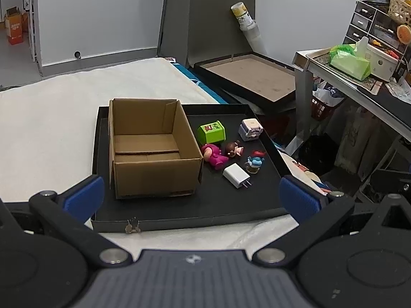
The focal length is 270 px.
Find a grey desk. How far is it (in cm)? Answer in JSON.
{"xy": [376, 104], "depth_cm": 50.0}
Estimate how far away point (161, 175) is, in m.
0.452
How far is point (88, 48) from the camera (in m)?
1.771
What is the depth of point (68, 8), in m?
1.515
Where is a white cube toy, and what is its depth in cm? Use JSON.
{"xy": [251, 129], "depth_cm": 65.8}
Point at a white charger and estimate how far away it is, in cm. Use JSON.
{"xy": [237, 176], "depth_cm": 54.9}
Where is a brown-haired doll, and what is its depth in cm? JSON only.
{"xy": [234, 149], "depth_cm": 61.3}
